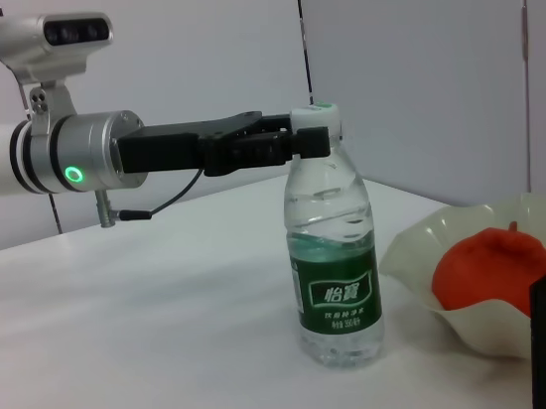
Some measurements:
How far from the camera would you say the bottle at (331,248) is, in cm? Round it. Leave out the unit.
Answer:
39
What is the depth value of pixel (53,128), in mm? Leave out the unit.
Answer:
414
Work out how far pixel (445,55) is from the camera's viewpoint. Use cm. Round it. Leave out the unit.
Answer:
65
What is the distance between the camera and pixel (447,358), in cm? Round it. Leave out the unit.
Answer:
42
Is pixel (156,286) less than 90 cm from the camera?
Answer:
Yep
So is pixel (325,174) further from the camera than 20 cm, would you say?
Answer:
Yep
